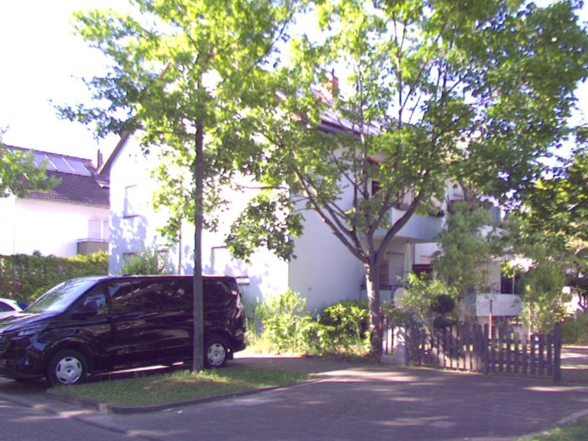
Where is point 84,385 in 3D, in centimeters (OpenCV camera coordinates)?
(-371, 285, 1107)

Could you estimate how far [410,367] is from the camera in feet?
39.6

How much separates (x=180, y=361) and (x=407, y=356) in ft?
14.8

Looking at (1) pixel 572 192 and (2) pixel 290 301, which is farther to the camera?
(2) pixel 290 301

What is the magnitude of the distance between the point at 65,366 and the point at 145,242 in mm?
14819

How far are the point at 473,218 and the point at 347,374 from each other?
455 inches

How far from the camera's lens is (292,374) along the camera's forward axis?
448 inches

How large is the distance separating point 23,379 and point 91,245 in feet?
90.5

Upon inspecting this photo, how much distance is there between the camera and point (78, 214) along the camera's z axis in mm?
37775

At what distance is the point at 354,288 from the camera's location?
21.4m

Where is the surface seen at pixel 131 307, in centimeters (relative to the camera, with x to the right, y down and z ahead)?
(-299, 158, 1159)

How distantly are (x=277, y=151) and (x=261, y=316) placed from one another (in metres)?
7.03

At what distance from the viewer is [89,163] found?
4437 centimetres

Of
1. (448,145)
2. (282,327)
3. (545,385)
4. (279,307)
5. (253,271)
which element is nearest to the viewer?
(545,385)

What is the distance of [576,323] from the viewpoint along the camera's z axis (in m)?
19.0

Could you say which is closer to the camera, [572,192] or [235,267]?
[572,192]

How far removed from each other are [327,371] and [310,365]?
110 centimetres

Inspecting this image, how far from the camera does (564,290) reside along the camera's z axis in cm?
1965

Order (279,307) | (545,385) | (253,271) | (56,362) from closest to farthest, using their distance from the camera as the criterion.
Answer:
(545,385) < (56,362) < (279,307) < (253,271)

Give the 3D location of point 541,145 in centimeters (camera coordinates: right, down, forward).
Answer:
(484, -142, 1204)

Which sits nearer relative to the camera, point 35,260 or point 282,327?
point 282,327

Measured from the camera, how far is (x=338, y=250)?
68.7 feet

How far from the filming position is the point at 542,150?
39.8 ft
